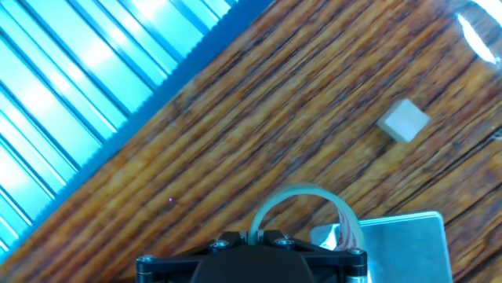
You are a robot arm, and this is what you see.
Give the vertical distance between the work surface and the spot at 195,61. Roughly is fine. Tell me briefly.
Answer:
The spot at 195,61 is 0 centimeters above the work surface.
